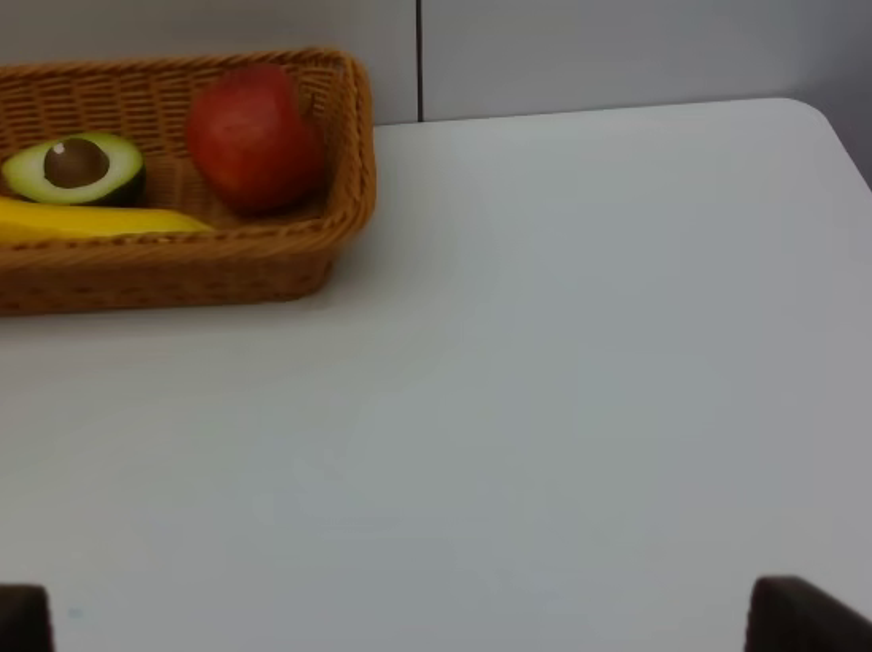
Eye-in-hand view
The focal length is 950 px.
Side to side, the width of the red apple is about 67 millimeters.
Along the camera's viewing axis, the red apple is 532 millimeters out.
